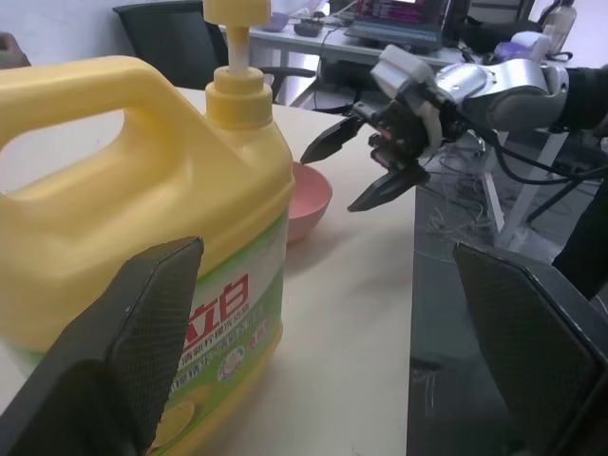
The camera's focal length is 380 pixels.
> Is there a bottle in view? True or false?
true
> How far is pixel (226,237) located from pixel (133,363)? Give it in mm. Reply in plain English.
It's about 92 mm.
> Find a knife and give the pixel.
The camera can't see the knife from here.
